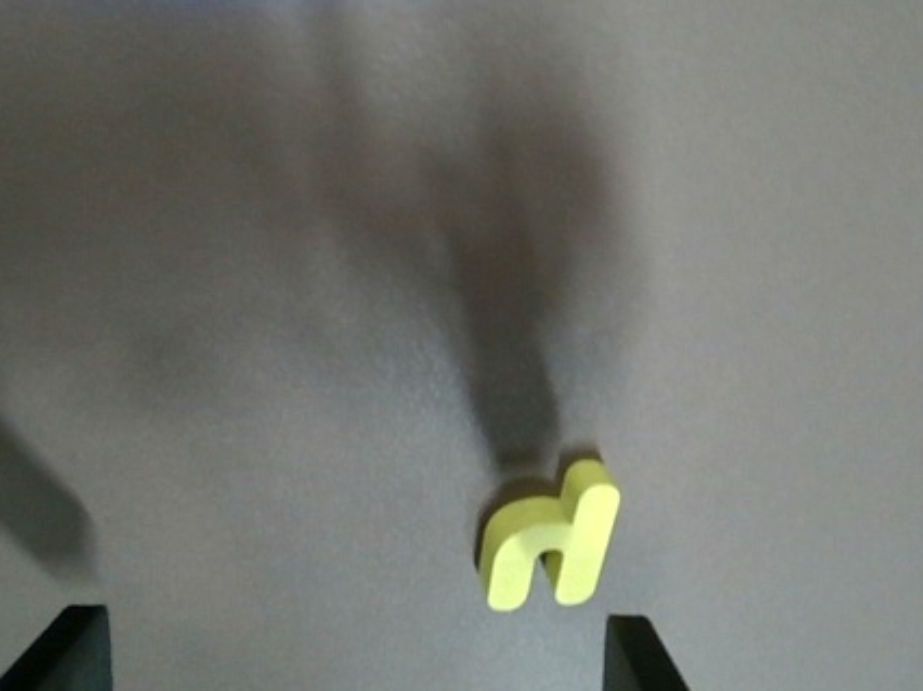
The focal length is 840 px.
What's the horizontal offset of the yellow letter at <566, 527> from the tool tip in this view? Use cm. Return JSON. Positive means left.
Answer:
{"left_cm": -4.0}
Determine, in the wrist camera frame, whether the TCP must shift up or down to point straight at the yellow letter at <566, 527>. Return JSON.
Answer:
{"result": "up"}
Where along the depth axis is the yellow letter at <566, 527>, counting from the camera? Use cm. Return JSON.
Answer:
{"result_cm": 16.2}
